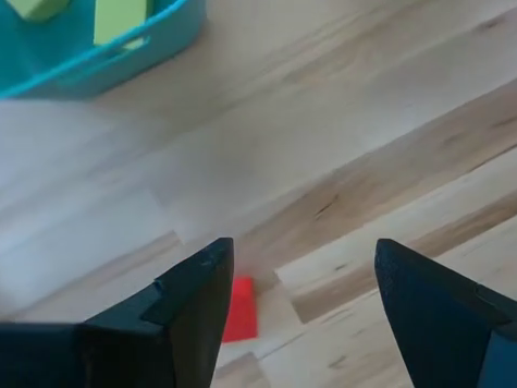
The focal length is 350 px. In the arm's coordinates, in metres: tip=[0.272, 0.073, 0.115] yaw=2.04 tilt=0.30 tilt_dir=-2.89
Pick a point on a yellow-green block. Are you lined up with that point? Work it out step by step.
Yellow-green block: pixel (118, 17)
Spot straight below the gripper: (282, 213)
Error right in the picture ≈ -0.096 m
Error up in the picture ≈ 0.115 m
Picture right, in the arm's axes = (cos(yaw), sin(yaw)) = (cos(2.04), sin(2.04)) = (-0.452, 0.892)
Picture up, in the arm's axes = (-sin(yaw), cos(yaw)) = (-0.892, -0.452)
Move = error right · picture right + error up · picture up = -0.096 · (-0.452, 0.892) + 0.115 · (-0.892, -0.452) = (-0.059, -0.138) m
Goal = tip + move = (0.272, 0.073) + (-0.059, -0.138) = (0.213, -0.065) m
Distance to move = √((-0.059)² + (-0.138)²) = 0.150 m
Lined up (within 0.02 m)? 0.150 ≥ 0.02, so no
